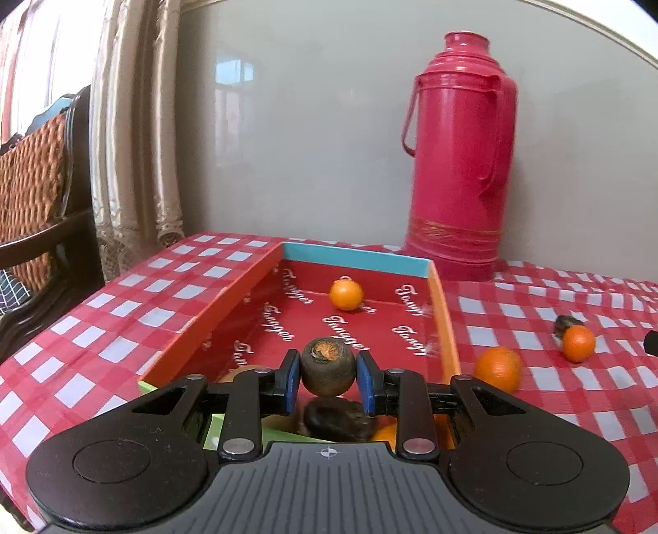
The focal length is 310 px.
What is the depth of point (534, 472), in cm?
4.4
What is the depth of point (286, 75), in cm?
46.9
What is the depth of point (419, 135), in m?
0.377
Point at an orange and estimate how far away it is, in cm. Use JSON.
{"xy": [499, 366], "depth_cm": 19.9}
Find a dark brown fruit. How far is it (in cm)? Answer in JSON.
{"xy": [327, 360], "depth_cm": 13.1}
